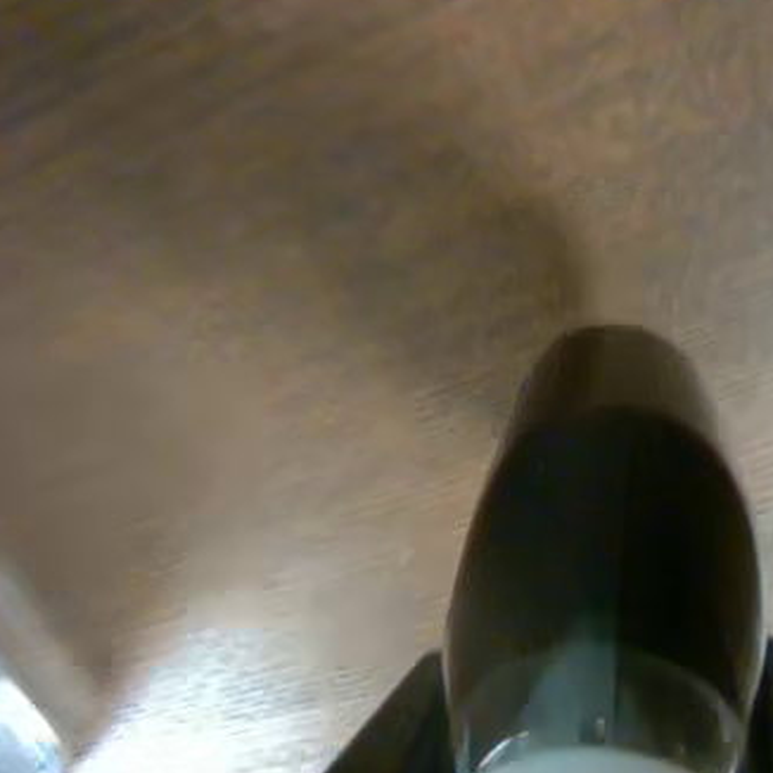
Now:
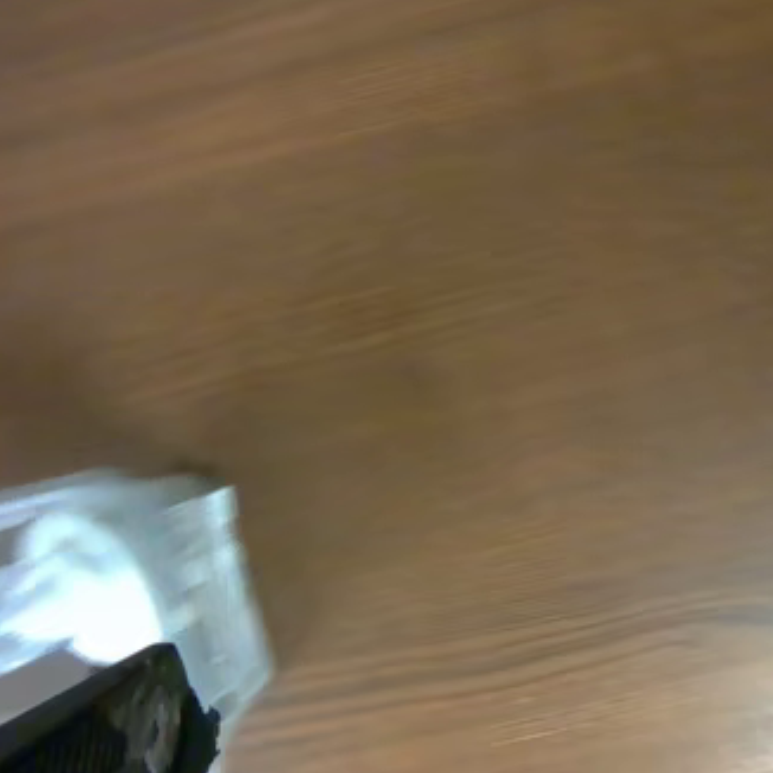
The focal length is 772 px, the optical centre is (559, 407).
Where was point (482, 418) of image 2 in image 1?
[323, 290]
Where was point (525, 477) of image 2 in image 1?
[444, 405]
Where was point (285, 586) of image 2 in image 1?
[54, 641]
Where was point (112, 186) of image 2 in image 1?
out of view
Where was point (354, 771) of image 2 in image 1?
out of view
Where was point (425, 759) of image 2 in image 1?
out of view
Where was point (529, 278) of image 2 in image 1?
out of view
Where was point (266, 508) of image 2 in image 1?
out of view
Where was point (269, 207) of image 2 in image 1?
out of view
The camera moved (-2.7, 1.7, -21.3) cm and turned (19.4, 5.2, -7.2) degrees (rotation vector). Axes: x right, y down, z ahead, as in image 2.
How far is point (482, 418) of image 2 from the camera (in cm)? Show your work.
Match in image 1: (323, 290)
Lens distortion: small
With the camera's turn undone = (323, 290) rotated by (-19.4, -5.2, 7.2) degrees = (244, 519)
Parallax in x = 244 - 482 = -238 px
Pixels from centre = 244 - 559 = -315 px
Depth = (focal length * move right - pixels from centre * move ahead) / parallax = (772 * (-2.7) - (-315) * (-21.3)) / (-238) = (-2084.4 - 6709.5) / (-238) = -8793.9 / (-238) = 36.9 cm
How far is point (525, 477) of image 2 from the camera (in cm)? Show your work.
Match in image 1: (444, 405)
Lens distortion: small
With the camera's turn undone = (444, 405) rotated by (-19.4, -5.2, 7.2) degrees = (346, 658)
Parallax in y = 658 - 477 = 181 px
Pixels from centre = 658 - 407 = 251 px
Depth = (focal length * move down - pixels from centre * move ahead) / parallax = (772 * 1.7 - 251 * (-21.3)) / 181 = (1312.4 - (-5346.3)) / 181 = 6658.7 / 181 = 36.8 cm
